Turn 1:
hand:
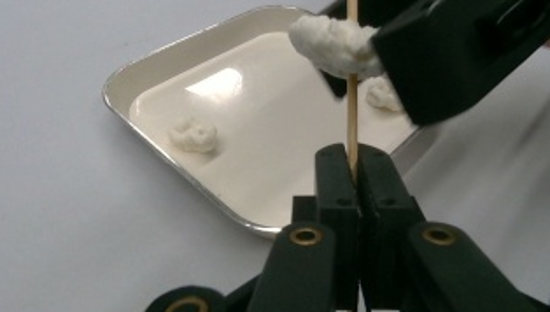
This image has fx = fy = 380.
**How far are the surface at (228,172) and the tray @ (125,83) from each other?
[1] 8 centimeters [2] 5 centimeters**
1

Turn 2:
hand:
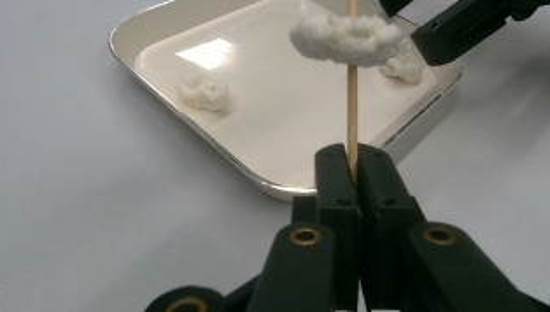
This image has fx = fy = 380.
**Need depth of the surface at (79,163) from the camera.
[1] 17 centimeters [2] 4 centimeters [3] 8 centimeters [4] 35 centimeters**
1

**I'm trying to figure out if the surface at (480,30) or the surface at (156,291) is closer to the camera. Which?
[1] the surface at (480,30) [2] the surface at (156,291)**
2

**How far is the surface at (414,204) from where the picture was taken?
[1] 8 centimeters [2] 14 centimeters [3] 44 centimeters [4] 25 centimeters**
1

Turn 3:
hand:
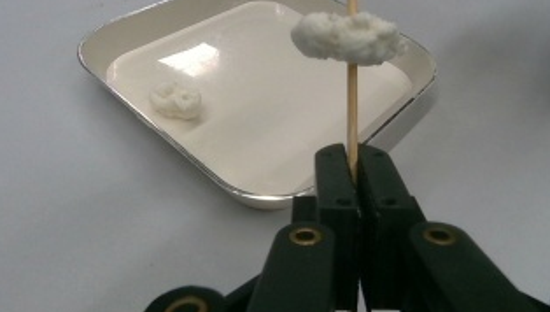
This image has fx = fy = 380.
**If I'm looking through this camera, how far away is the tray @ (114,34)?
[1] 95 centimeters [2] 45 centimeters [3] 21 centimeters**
3

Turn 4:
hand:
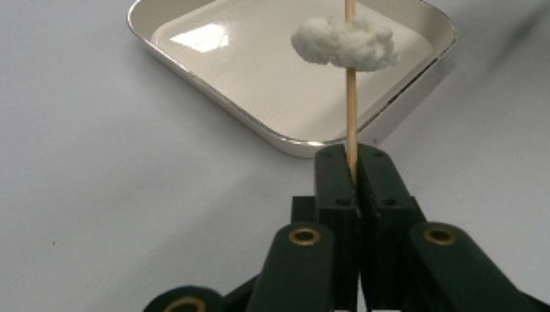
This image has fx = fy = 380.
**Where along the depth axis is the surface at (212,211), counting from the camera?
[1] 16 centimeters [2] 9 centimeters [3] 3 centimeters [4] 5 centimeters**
1

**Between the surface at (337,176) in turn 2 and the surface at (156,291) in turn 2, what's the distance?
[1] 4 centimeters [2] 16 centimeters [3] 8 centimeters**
3

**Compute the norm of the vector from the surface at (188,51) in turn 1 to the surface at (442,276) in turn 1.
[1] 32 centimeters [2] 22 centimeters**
2

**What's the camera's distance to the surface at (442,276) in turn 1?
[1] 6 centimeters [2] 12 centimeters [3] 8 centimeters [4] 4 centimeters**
1

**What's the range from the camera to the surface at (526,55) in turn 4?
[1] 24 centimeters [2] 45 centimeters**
1

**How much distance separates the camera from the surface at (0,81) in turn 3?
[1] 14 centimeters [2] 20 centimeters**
2

